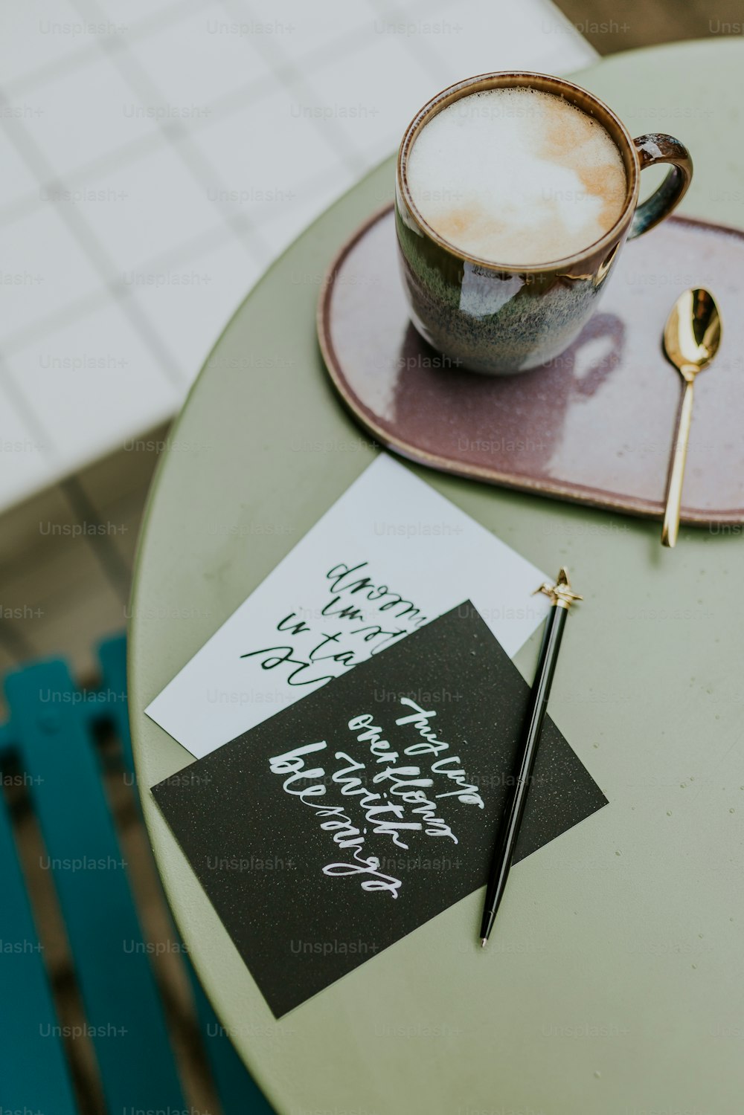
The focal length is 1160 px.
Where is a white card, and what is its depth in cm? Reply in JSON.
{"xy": [350, 604], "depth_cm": 47.2}
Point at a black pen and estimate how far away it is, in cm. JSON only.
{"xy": [527, 745], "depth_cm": 44.6}
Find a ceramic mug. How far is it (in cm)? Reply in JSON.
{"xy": [531, 293], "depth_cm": 41.7}
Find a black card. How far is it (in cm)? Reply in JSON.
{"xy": [367, 804], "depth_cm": 44.8}
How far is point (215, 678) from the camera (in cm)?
46.1
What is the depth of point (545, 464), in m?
0.48
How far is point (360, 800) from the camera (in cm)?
44.9
